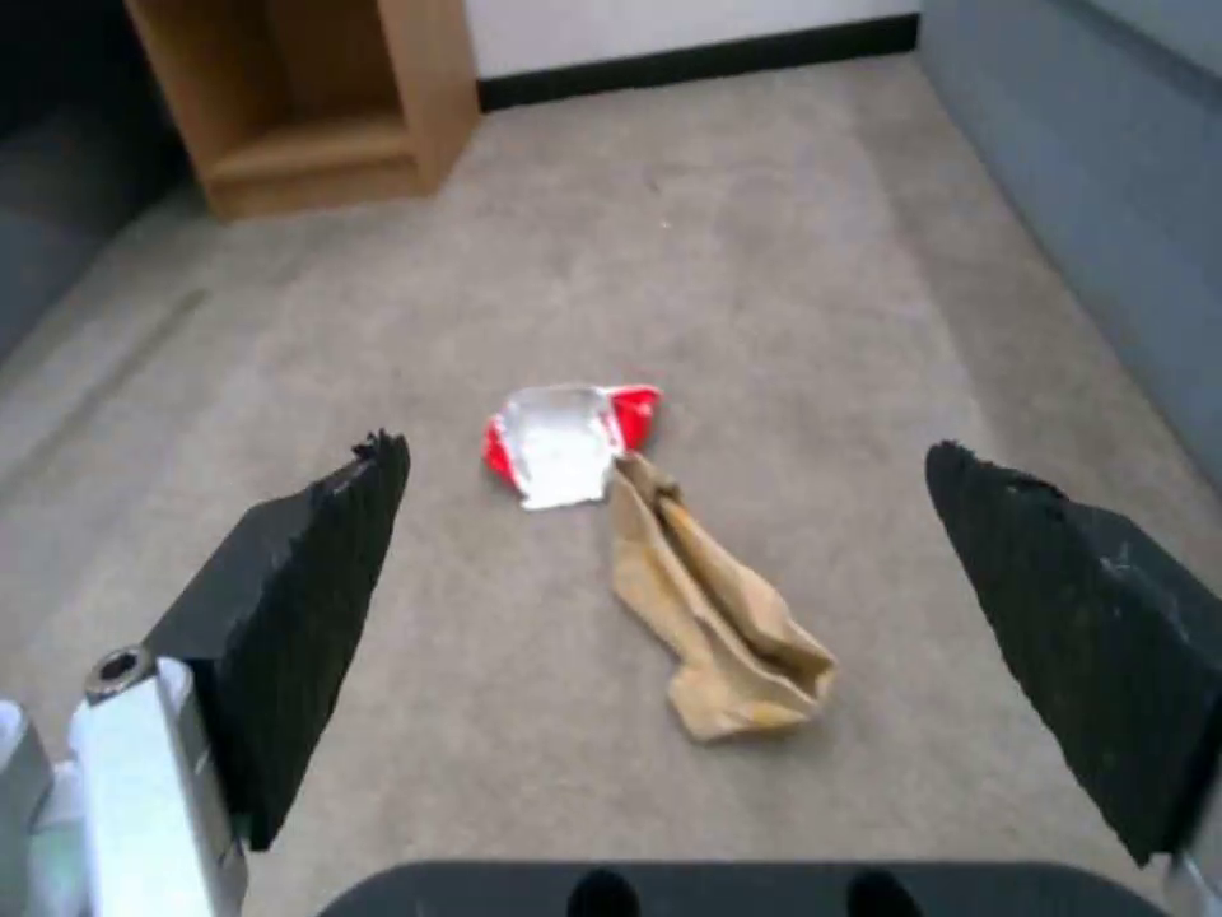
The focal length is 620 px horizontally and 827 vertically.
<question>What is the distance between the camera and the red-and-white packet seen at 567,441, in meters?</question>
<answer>Around 0.522 meters.</answer>
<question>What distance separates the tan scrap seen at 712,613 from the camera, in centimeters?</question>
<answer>Maybe 38.7 centimeters.</answer>
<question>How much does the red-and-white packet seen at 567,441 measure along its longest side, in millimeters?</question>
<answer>It's about 140 millimeters long.</answer>
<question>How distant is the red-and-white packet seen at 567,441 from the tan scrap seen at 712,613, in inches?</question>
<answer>About 7.4 inches apart.</answer>
